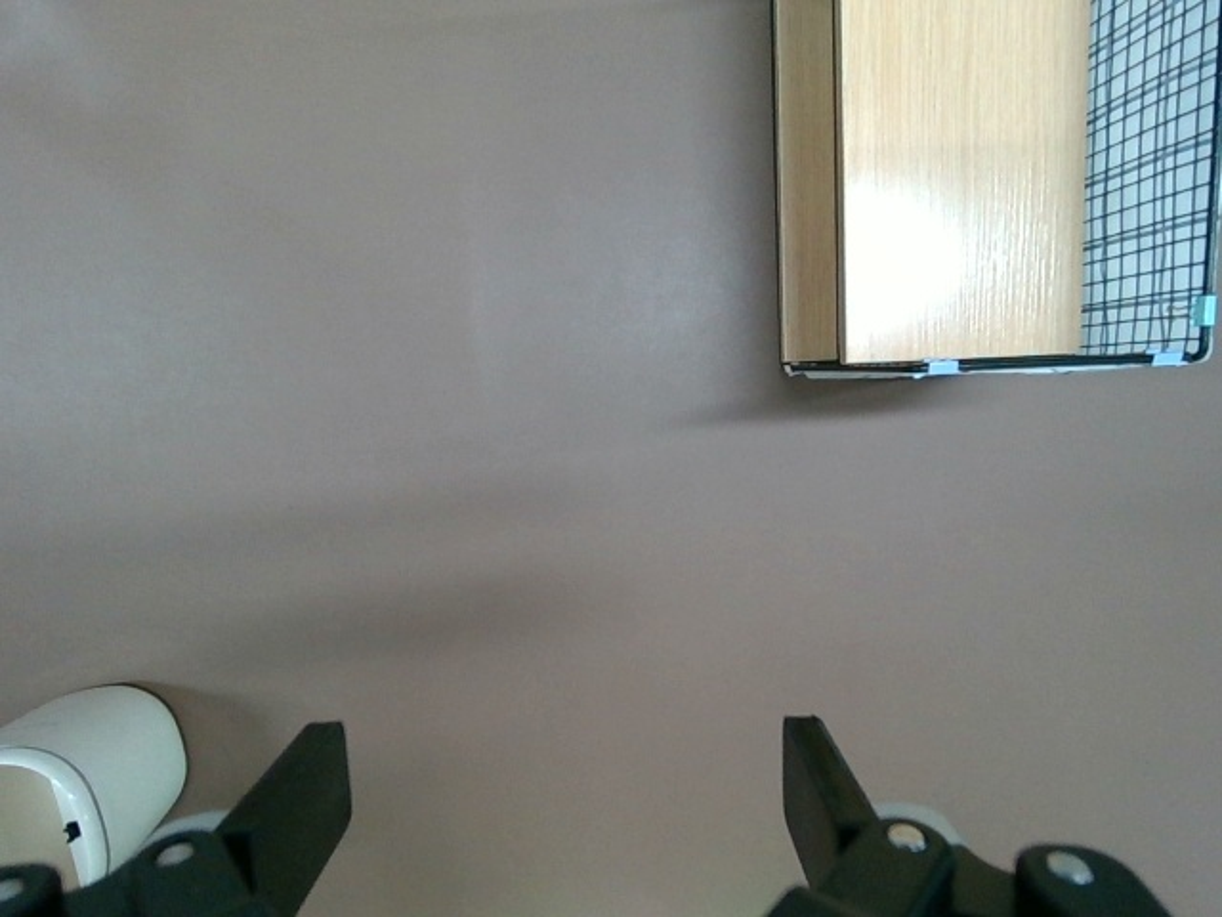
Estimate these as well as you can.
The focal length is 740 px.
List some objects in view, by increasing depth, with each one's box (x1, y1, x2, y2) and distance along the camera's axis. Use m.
black wire basket: [789, 0, 1222, 378]; 0.411 m
light wooden board: [836, 0, 1088, 363]; 0.450 m
white cylindrical container: [0, 686, 187, 886]; 0.509 m
light wooden board: [773, 0, 840, 363]; 0.549 m

